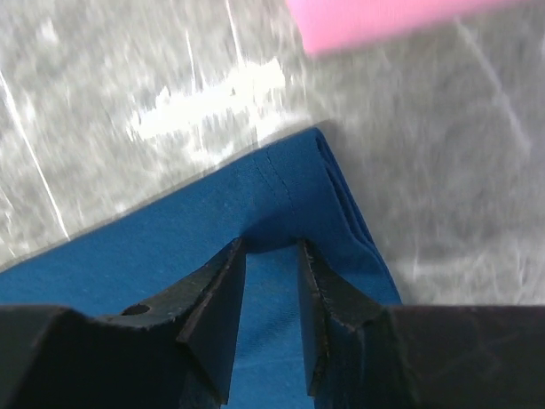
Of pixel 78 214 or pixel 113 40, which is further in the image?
pixel 78 214

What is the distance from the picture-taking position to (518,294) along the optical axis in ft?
0.44

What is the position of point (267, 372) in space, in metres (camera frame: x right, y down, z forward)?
(-0.003, 0.092, 0.190)

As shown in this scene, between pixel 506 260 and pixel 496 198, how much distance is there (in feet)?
0.09

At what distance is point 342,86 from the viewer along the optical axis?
11.8cm

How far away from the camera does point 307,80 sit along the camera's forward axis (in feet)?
0.40

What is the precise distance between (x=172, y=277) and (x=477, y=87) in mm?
154

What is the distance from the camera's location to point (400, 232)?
0.14 m

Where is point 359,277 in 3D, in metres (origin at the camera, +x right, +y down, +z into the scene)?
(0.036, 0.031, 0.146)

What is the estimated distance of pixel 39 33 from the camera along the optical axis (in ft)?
0.47

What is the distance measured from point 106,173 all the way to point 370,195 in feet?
0.39

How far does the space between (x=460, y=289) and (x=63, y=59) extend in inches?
7.39

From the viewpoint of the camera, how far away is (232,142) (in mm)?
139

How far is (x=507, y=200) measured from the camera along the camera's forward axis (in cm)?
11.9

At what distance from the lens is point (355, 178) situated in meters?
0.13

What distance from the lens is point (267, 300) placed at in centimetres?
16.6

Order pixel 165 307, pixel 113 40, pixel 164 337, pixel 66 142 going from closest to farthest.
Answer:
pixel 164 337 → pixel 165 307 → pixel 113 40 → pixel 66 142

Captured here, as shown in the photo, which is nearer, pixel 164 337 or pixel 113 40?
pixel 164 337

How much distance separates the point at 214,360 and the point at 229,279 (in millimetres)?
26

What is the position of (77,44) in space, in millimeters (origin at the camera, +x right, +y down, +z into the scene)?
(-77, -64, 139)

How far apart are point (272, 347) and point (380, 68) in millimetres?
140

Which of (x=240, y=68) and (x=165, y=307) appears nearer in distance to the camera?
(x=165, y=307)

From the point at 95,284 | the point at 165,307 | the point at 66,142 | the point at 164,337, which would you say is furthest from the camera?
the point at 95,284
